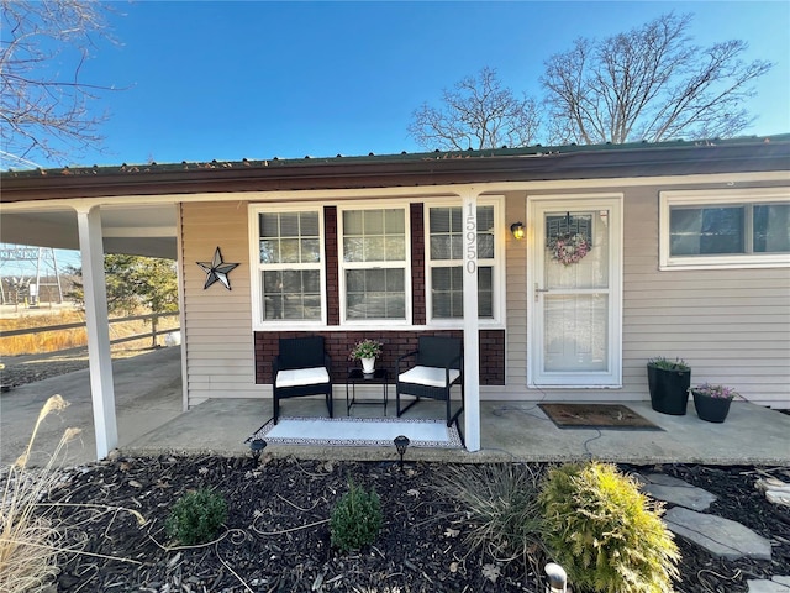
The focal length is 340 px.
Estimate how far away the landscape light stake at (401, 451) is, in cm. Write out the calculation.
Endpoints: (407, 437), (399, 467)
Physical size ≈ 23.7 cm
Size in the image = √((407 - 399)² + (467 - 437)²) = 31 px
Distance = focal length · physical size / size in the image = 340 · 23.7 / 31 = 259.9 cm
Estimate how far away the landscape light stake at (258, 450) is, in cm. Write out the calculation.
Endpoints: (257, 438), (257, 463)
Physical size ≈ 19.9 cm
Size in the image = 463 - 438 = 25 px
Distance = focal length · physical size / size in the image = 340 · 19.9 / 25 = 270.6 cm
